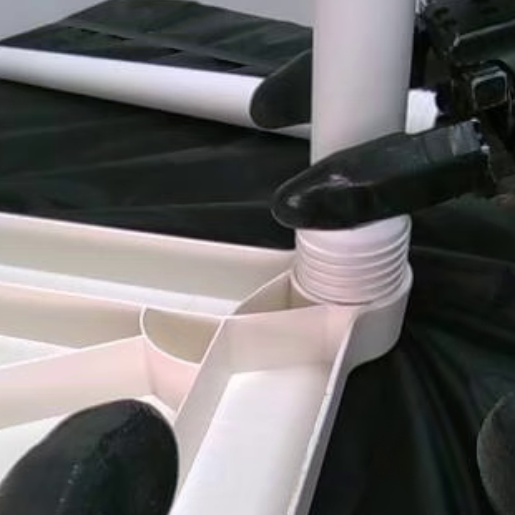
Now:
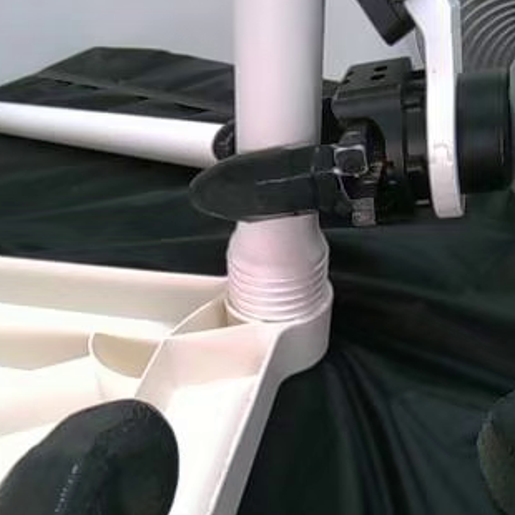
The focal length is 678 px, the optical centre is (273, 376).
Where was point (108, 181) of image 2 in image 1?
[144, 138]
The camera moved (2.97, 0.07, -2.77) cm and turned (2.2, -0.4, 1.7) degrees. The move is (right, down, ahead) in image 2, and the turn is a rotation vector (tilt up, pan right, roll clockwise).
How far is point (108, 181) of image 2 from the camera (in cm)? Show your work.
Same point in image 1: (144, 138)
Lens distortion: small
Without the rotation = (144, 138) rotated by (-2.2, 0.4, -1.7) degrees = (144, 171)
Shift in x = 144 - 108 = 36 px
Pixels from centre = 144 - 273 = -129 px
Depth = (focal length * move right - pixels from centre * move ahead) / shift = (678 * 2.97 - (-129) * (-2.77)) / 36 = (2013.66 - 357.33) / 36 = 1656.33 / 36 = 46.0 cm
